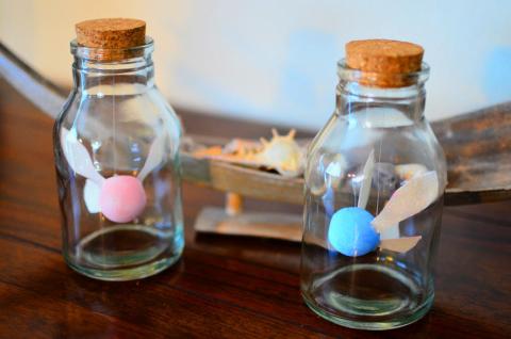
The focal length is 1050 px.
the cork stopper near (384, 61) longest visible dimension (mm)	29
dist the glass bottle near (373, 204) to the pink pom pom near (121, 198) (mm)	109
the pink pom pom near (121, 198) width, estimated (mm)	21
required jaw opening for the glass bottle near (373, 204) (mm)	57
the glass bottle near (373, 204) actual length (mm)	107
